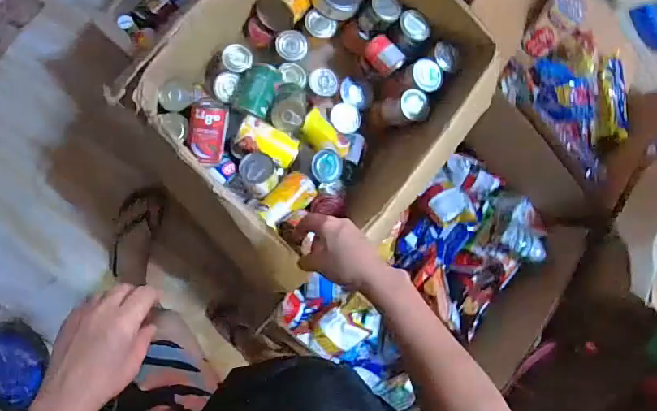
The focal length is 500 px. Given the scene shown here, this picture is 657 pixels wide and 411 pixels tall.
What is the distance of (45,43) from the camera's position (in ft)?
3.55

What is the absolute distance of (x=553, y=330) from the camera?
1.02m

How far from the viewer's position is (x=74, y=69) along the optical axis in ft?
3.63

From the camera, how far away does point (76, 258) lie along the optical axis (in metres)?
1.06

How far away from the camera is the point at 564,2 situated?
3.155 feet

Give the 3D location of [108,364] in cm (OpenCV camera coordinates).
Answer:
(-16.8, 12.1, 34.2)

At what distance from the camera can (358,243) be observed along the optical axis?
51.0cm

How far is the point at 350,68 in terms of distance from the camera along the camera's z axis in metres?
0.90

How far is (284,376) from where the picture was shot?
40.6 cm

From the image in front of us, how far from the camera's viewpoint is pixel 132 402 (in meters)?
0.54
